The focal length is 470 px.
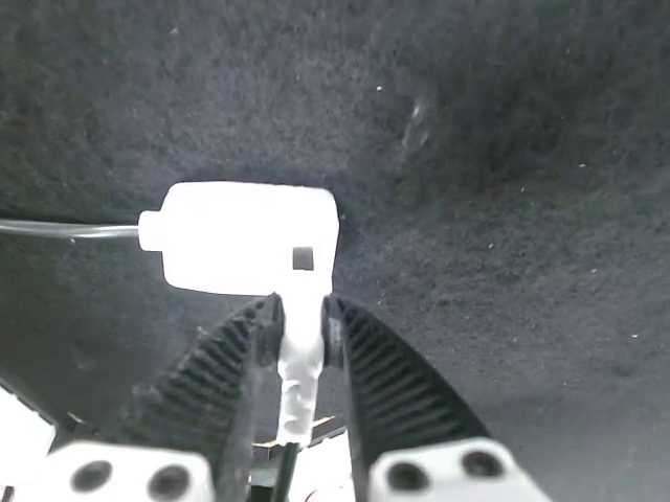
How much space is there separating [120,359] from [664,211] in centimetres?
20.2

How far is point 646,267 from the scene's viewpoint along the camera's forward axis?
0.157 meters

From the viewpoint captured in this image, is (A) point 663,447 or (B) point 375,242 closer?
(B) point 375,242

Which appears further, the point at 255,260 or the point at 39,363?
the point at 39,363

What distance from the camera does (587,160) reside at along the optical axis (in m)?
0.130

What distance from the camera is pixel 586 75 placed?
114mm

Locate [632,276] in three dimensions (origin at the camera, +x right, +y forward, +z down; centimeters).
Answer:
(10.2, 16.0, 1.1)

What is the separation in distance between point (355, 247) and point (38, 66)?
0.321ft

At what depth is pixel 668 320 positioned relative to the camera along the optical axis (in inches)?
6.89

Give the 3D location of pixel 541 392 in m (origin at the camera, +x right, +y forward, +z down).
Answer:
(0.093, 0.210, 0.065)

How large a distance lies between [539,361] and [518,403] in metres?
0.033

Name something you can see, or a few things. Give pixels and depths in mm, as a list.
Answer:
- white rectangular outlet block (246,235): 136 mm
- narrow white plastic plug (298,361): 124 mm

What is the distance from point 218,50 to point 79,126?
0.044 meters

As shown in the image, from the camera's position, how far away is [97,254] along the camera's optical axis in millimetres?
156

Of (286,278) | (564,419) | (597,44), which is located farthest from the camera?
(564,419)

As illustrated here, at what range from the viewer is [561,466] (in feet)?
0.849

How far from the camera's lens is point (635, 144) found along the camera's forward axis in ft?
0.415

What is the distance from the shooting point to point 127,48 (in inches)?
4.38
